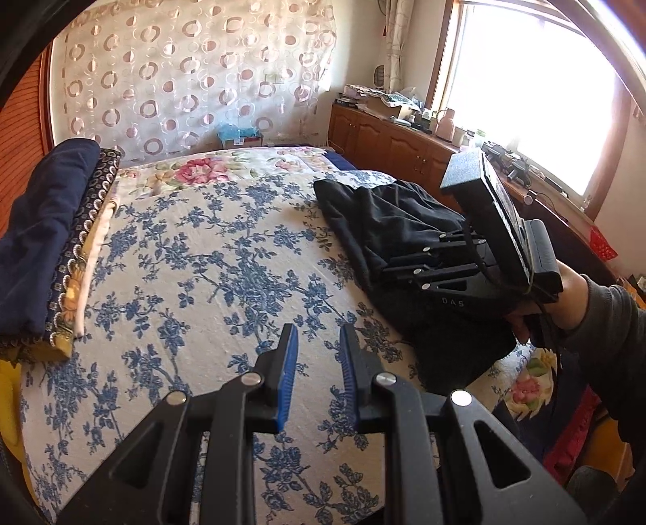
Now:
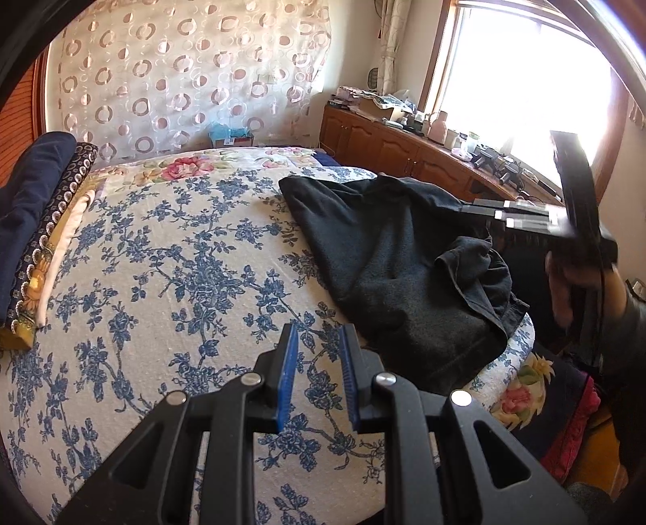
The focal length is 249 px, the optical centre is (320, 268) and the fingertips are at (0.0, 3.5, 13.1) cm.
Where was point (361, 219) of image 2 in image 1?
[390, 225]
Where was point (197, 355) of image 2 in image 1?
[254, 355]
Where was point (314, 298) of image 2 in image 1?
[354, 299]
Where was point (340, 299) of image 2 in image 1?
[377, 299]
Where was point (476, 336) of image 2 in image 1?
[493, 331]
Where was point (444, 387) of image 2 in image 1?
[460, 380]
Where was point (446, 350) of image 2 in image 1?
[469, 342]
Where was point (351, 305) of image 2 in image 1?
[386, 305]
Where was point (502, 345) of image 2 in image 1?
[514, 338]
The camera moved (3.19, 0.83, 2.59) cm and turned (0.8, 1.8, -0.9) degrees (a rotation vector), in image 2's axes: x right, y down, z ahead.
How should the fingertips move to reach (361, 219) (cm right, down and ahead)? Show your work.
Match in image 1: (390, 225)
Lens distortion: too large to triangulate
Depth by eye: about 33.3 cm
Right of the camera = (x - centre x) * depth / focal length = (361 - 320) * 33.3 / 249 = 5.5 cm
Down from the camera = (y - centre y) * depth / focal length = (219 - 268) * 33.3 / 249 = -6.6 cm
From the fingertips = (right, down, depth) - fingertips = (5.5, -6.6, 33.3) - (0.0, 3.5, 13.1) = (5.5, -10.1, 20.2) cm
Between the fingers? no
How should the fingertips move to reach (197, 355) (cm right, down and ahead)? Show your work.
Match in image 1: (254, 355)
Lens distortion: too large to triangulate
Depth by eye: about 16.4 cm
Right of the camera: about -9.4 cm
Down from the camera: about 6.6 cm
From the fingertips = (right, down, depth) - fingertips = (-9.4, 6.6, 16.4) - (0.0, 3.5, 13.1) = (-9.4, 3.1, 3.3) cm
Between the fingers? no
